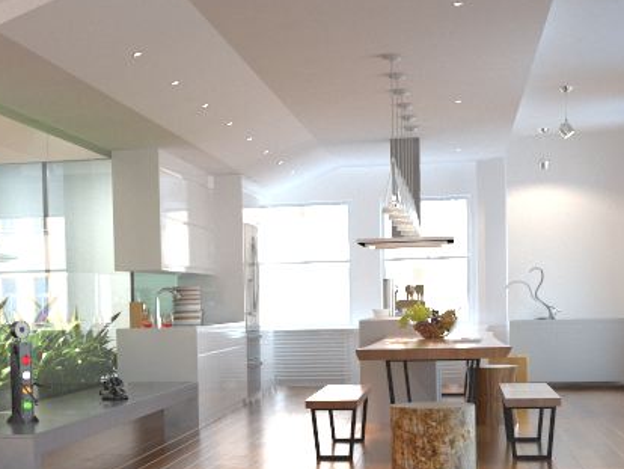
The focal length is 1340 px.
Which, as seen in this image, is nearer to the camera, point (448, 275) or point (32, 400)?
point (32, 400)

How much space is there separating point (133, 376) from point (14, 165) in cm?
287

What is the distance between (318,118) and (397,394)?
95.5 inches

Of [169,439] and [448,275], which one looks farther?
[448,275]

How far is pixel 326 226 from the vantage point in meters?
16.0

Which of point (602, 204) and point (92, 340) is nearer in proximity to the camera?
point (92, 340)

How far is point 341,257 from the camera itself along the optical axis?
15932 mm

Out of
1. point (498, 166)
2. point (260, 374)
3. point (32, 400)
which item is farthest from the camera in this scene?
point (498, 166)

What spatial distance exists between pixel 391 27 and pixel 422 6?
0.53m

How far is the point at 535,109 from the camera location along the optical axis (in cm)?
1285

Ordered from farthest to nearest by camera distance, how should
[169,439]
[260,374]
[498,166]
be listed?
[498,166] > [260,374] > [169,439]

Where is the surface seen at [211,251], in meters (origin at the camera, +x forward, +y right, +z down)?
(13.12, -0.98, 0.16)

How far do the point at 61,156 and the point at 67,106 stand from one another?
112cm

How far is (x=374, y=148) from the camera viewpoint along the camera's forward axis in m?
13.9

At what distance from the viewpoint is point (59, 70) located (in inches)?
283

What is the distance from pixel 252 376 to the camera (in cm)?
1353

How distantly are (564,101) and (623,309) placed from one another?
3.36 meters

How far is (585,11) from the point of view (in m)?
8.55

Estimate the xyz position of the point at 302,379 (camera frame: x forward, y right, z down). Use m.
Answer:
(15.77, -0.11, 1.70)

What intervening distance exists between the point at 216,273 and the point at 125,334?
101 inches

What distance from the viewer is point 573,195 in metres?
15.0

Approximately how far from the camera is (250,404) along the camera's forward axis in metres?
13.0

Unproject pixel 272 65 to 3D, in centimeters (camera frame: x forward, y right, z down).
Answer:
(884, -27, -109)
